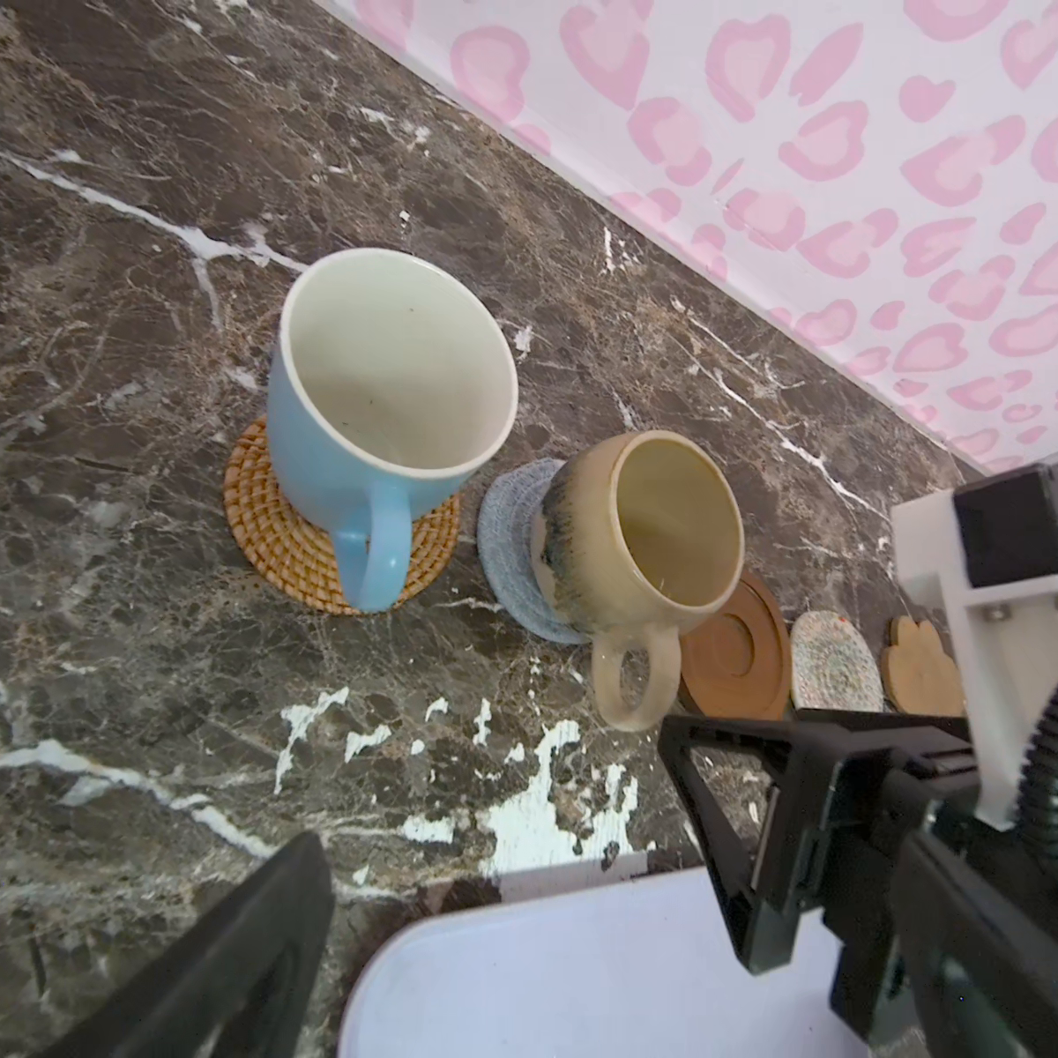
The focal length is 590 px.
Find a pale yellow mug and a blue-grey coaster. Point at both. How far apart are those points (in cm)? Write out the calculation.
Pale yellow mug: at (643, 482), depth: about 32.1 cm
Blue-grey coaster: at (514, 497), depth: about 34.2 cm
Difference in the image plane: about 7.3 cm
Depth difference = 34.2 - 32.1 = 2.1 cm
Straight-line distance = sqrt(difference in the image plane^2 + depth difference^2) = sqrt(7.3^2 + 2.1^2) = 7.6 cm
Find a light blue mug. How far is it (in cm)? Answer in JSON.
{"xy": [413, 372], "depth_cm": 26.3}
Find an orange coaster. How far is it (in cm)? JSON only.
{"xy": [290, 553], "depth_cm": 26.5}
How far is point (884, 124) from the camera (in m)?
0.446
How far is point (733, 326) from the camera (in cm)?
52.9
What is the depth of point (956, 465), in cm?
71.4
